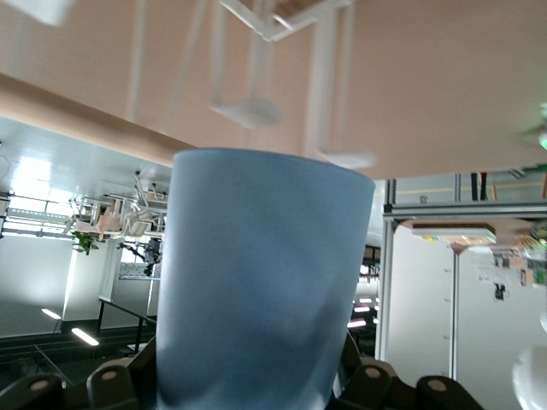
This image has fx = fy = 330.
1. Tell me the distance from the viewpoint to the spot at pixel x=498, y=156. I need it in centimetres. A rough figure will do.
56 cm.
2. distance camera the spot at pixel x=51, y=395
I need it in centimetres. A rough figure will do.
10 cm.
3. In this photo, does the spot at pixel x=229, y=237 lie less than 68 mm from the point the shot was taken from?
No.
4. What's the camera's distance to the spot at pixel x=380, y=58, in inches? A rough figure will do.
13 in.
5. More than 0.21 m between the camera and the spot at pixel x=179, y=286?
No.
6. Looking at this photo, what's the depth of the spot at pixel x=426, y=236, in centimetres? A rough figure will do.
139 cm.
